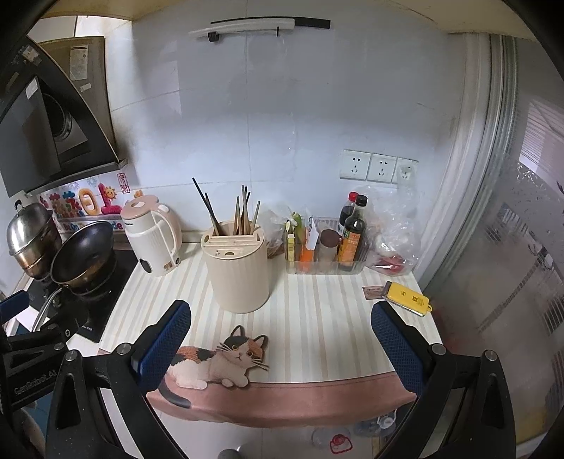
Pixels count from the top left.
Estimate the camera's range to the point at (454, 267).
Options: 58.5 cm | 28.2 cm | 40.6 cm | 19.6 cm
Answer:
58.5 cm
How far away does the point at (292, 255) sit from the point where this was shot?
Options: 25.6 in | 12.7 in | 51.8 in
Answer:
25.6 in
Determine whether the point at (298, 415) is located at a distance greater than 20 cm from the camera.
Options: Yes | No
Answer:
Yes
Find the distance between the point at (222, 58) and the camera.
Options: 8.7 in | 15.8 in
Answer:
15.8 in
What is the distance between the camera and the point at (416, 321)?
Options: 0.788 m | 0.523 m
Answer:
0.523 m
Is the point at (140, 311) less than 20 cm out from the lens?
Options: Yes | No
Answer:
No
